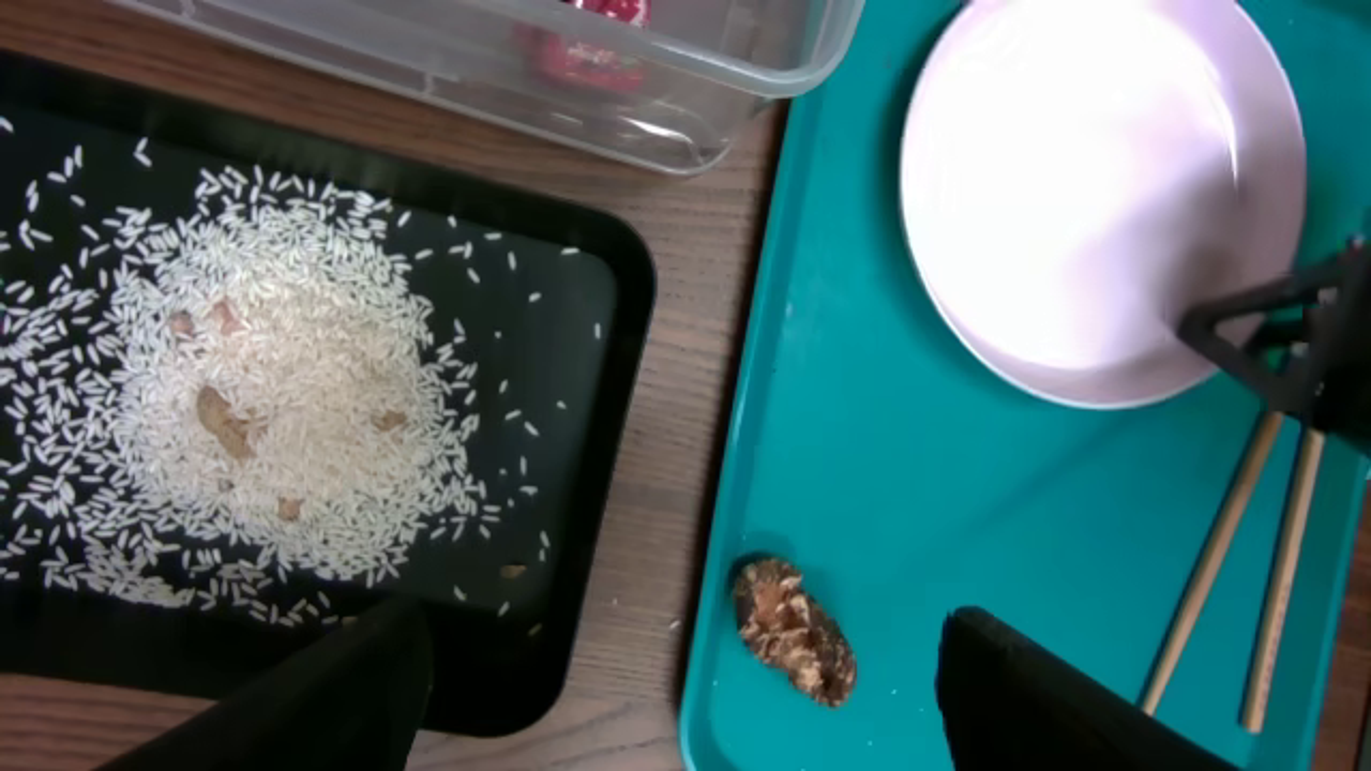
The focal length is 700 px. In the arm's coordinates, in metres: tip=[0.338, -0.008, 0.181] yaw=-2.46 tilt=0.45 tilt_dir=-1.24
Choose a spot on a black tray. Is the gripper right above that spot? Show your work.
Black tray: pixel (93, 639)
Spot straight below the gripper: (608, 459)
Error right in the picture ≈ -0.183 m
Error up in the picture ≈ -0.063 m
Picture right, in the arm's axes = (cos(yaw), sin(yaw)) = (cos(-2.46), sin(-2.46)) = (-0.777, -0.630)
Picture up, in the arm's axes = (-sin(yaw), cos(yaw)) = (0.630, -0.777)
Move = error right × picture right + error up × picture up = -0.183 × (-0.777, -0.630) + (-0.063) × (0.630, -0.777) = (0.103, 0.164) m
Goal = tip + move = (0.338, -0.008) + (0.103, 0.164) = (0.441, 0.156) m
Length of the move = √(0.103² + 0.164²) = 0.194 m
Lined up (within 0.02 m)? 0.194 ≥ 0.02, so no
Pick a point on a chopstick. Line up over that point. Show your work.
Chopstick: pixel (1273, 607)
Spot straight below the gripper: (608, 459)
Error right in the picture ≈ 0.317 m
Error up in the picture ≈ -0.076 m
Picture right, in the arm's axes = (cos(yaw), sin(yaw)) = (cos(-2.46), sin(-2.46)) = (-0.777, -0.630)
Picture up, in the arm's axes = (-sin(yaw), cos(yaw)) = (0.630, -0.777)
Move = error right × picture right + error up × picture up = 0.317 × (-0.777, -0.630) + (-0.076) × (0.630, -0.777) = (-0.294, -0.141) m
Goal = tip + move = (0.338, -0.008) + (-0.294, -0.141) = (0.044, -0.149) m
Length of the move = √((-0.294)² + (-0.141)²) = 0.326 m
Lined up before the move (within 0.02 m)? 0.326 ≥ 0.02, so no
